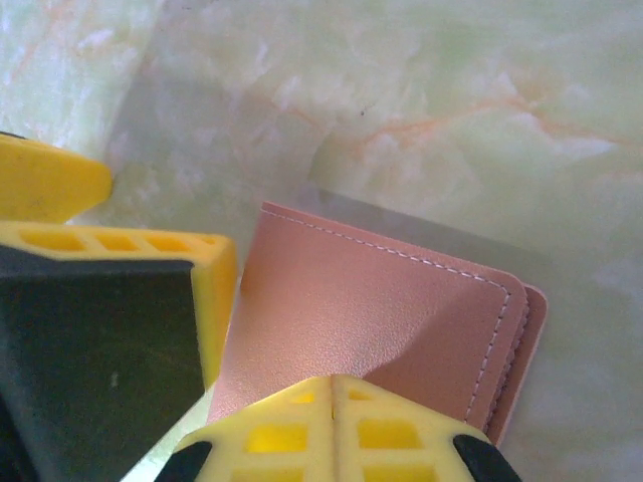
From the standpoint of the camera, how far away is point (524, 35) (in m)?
0.09

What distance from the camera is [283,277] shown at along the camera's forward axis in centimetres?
11.4

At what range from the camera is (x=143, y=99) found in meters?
0.17

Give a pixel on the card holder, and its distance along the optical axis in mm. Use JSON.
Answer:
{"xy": [402, 310], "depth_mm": 96}

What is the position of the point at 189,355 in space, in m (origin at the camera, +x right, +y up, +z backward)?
(-0.030, -0.025, -0.087)

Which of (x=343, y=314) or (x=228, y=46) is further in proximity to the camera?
(x=228, y=46)

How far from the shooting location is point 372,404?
0.07 metres

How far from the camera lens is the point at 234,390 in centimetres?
12.3

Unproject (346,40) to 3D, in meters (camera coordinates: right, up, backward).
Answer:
(0.007, 0.061, -0.118)

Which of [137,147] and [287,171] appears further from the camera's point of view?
[137,147]

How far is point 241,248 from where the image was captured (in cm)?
13.5

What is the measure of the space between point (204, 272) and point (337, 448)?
4.4cm

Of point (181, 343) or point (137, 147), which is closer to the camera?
point (181, 343)

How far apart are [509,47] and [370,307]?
0.239ft

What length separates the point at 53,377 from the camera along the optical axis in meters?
0.06

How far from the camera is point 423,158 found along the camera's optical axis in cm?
10.5

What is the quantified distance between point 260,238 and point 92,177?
101mm

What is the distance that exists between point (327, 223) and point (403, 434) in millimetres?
56
